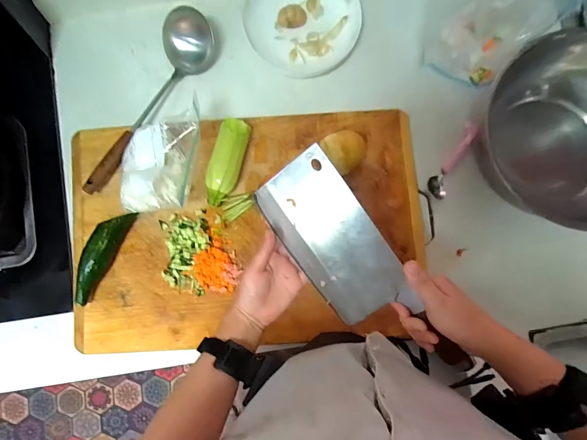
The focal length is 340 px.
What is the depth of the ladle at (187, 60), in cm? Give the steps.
Edge pixels: (190, 6), (98, 192)
Actual size across the view ≈ 33.7 cm
Size in pixels = √((190 − 98)² + (192 − 6)²) = 208 px
Depth = focal length × actual size / size in pixels = 340 × 33.7 / 208 = 55.1 cm
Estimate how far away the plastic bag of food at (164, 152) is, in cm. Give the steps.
Edge pixels: (195, 92), (173, 208)
Actual size across the view ≈ 17.0 cm
Size in pixels = √((195 − 173)² + (208 − 92)²) = 118 px
Depth = focal length × actual size / size in pixels = 340 × 17.0 / 118 = 49.0 cm
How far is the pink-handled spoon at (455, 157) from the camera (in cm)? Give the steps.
Edge pixels: (473, 123), (433, 197)
Actual size across the view ≈ 13.6 cm
Size in pixels = √((473 − 433)² + (197 − 123)²) = 84 px
Depth = focal length × actual size / size in pixels = 340 × 13.6 / 84 = 55.0 cm
